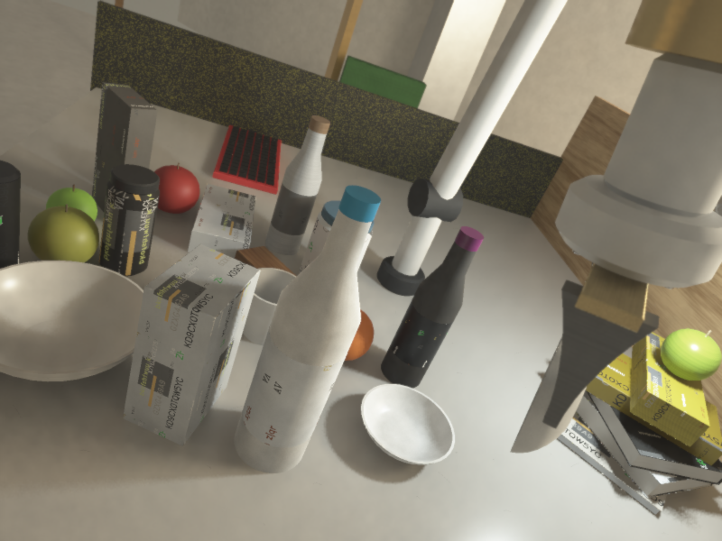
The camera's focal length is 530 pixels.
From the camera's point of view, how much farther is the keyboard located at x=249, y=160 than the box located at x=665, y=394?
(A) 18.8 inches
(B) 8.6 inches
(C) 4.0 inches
(A) 18.8 inches
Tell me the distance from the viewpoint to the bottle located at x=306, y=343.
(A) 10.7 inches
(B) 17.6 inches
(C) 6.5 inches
(B) 17.6 inches
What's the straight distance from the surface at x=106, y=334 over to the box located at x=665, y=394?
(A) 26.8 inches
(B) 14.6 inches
(A) 26.8 inches
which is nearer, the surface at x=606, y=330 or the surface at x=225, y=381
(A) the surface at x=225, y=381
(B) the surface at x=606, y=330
(B) the surface at x=606, y=330
